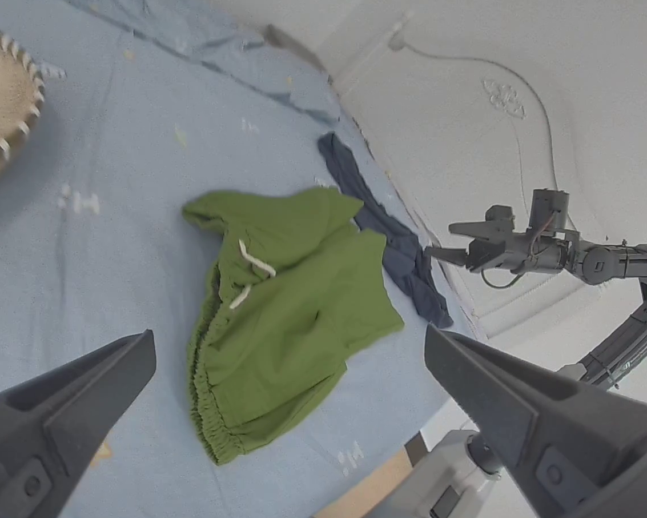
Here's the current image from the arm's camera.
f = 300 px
Prompt: What distance separates the surface at (34, 302) from the camera, in meters? Number only.
Response: 0.191

Prompt: What distance separates the surface at (326, 357) from the camera, in meters? Number only.
Response: 0.394

Prompt: What distance separates the surface at (426, 409) from the camera, in meters? Number only.
Response: 0.548

Prompt: What distance separates the surface at (104, 235) from the camera, in meters? Number only.
Response: 0.267

Prompt: What distance separates the surface at (243, 60) from the camera, in meters? Number only.
Response: 0.681

Prompt: What distance separates the surface at (562, 149) from the camera, in meters? Number only.
Response: 0.780

Prompt: If I'm looking through this camera, how far away is the surface at (152, 417), in meters? Number only.
Response: 0.233

